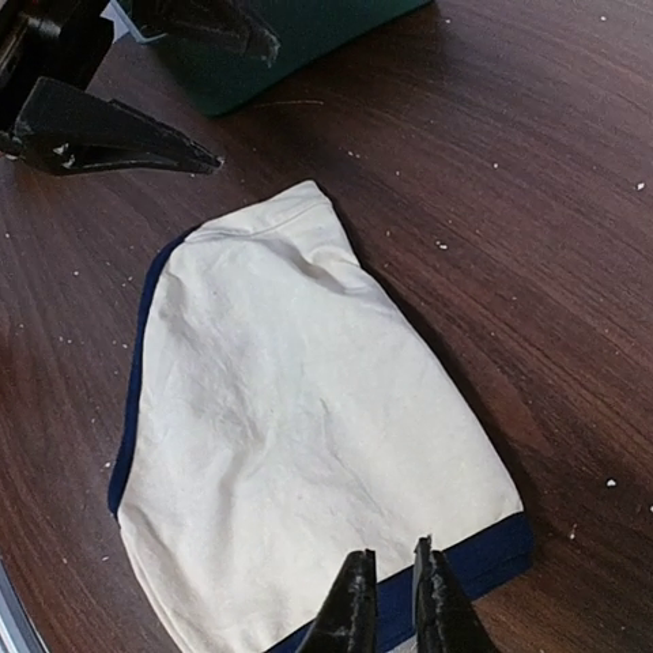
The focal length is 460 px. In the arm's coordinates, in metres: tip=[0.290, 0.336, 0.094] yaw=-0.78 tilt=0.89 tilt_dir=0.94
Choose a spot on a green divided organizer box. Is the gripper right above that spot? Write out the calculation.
Green divided organizer box: at (219, 80)
Spot straight below the gripper: (433, 554)
Error right in the picture ≈ -0.137 m
Error up in the picture ≈ 0.305 m
Picture right, in the arm's axes = (cos(yaw), sin(yaw)) = (cos(-0.78), sin(-0.78)) = (0.711, -0.703)
Picture up, in the arm's axes = (-sin(yaw), cos(yaw)) = (0.703, 0.711)
Move = error right × picture right + error up × picture up = -0.137 × (0.711, -0.703) + 0.305 × (0.703, 0.711) = (0.117, 0.313) m
Target = tip + move = (0.290, 0.336) + (0.117, 0.313) = (0.407, 0.649) m
Length of the move = √(0.117² + 0.313²) = 0.334 m
Lined up (within 0.02 m)? 0.334 ≥ 0.02, so no
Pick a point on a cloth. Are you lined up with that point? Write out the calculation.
Cloth: at (301, 434)
Spot straight below the gripper: (433, 554)
Error right in the picture ≈ -0.051 m
Error up in the picture ≈ 0.048 m
Picture right, in the arm's axes = (cos(yaw), sin(yaw)) = (cos(-0.78), sin(-0.78)) = (0.711, -0.703)
Picture up, in the arm's axes = (-sin(yaw), cos(yaw)) = (0.703, 0.711)
Move = error right × picture right + error up × picture up = -0.051 × (0.711, -0.703) + 0.048 × (0.703, 0.711) = (-0.003, 0.070) m
Target = tip + move = (0.290, 0.336) + (-0.003, 0.070) = (0.287, 0.406) m
Length of the move = √((-0.003)² + 0.070²) = 0.070 m
Lined up (within 0.02 m)? 0.070 ≥ 0.02, so no
